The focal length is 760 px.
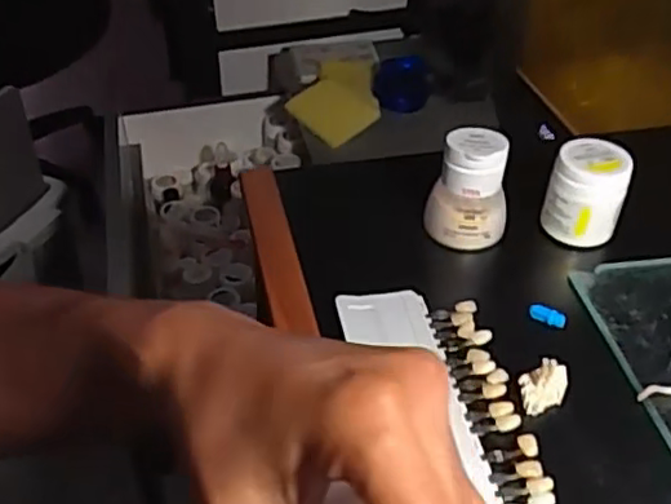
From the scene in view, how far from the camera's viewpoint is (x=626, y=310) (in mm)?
438

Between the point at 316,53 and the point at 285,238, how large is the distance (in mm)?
678

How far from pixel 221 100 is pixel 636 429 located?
2.830 feet

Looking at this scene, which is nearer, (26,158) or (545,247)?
(545,247)

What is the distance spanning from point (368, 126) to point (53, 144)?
1369 millimetres

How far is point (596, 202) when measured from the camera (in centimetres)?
46.3

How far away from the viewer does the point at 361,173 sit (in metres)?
0.552

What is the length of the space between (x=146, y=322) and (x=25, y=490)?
101.5 centimetres

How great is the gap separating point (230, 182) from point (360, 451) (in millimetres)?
898

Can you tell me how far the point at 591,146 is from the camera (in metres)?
0.474

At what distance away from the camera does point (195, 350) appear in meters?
0.247

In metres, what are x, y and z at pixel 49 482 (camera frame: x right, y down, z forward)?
(-0.438, 0.353, 1.129)

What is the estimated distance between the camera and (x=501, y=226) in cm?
47.4

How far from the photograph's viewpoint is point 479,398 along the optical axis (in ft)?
1.277

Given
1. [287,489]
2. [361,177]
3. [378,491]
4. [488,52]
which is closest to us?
[378,491]

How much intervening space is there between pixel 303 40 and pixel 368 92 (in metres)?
0.233

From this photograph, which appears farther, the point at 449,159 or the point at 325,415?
the point at 449,159

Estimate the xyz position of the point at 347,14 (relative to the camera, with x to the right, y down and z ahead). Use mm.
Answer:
(18, -363, 1186)

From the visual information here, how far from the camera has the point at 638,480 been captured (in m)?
0.361

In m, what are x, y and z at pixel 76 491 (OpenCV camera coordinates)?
(-0.398, 0.369, 1.135)

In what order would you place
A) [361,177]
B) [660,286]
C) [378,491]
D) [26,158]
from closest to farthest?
[378,491]
[660,286]
[361,177]
[26,158]

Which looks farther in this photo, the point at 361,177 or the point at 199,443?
the point at 361,177

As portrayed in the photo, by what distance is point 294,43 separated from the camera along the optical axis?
117.9 cm
